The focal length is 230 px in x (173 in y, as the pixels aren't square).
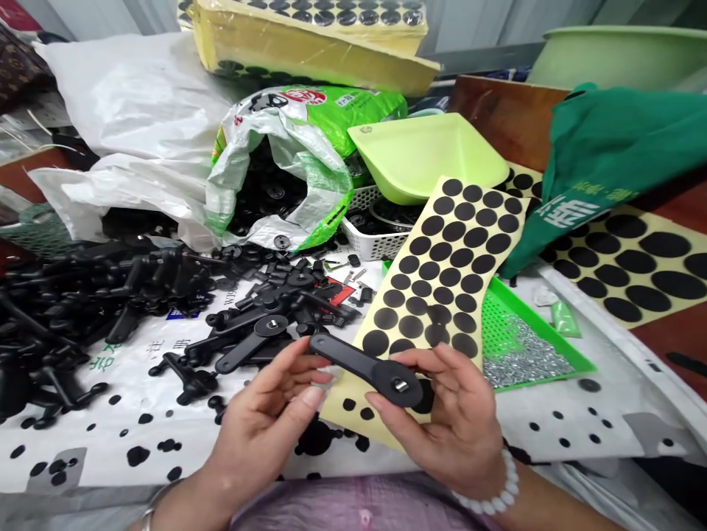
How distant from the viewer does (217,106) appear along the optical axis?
1.289ft

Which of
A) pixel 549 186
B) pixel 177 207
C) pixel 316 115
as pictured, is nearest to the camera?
pixel 177 207

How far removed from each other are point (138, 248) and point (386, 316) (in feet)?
1.33

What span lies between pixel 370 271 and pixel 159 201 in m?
0.35

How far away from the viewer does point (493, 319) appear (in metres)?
0.34

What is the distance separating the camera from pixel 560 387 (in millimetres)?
289

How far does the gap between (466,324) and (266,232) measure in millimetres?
391

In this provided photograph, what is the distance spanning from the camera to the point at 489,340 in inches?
12.50

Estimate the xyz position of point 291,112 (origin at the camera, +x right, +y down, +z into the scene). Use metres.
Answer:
(-0.098, -0.317, 0.344)

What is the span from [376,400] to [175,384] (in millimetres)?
275

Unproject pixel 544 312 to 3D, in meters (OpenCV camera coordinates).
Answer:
(0.275, 0.089, 0.366)

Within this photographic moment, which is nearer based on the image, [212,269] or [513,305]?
[513,305]

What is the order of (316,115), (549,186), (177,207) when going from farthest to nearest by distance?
1. (316,115)
2. (549,186)
3. (177,207)

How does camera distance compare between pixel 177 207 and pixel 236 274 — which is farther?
pixel 236 274

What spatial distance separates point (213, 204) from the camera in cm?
37.5

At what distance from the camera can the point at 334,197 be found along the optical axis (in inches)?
14.27

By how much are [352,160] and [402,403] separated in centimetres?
47.3

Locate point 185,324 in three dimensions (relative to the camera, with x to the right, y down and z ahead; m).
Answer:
(-0.268, 0.126, 0.339)

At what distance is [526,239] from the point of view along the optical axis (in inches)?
13.13

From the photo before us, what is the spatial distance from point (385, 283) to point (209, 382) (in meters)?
0.28

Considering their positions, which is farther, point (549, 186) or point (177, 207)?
point (549, 186)

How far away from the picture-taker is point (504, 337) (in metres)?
0.32

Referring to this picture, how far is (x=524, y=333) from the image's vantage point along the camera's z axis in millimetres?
326
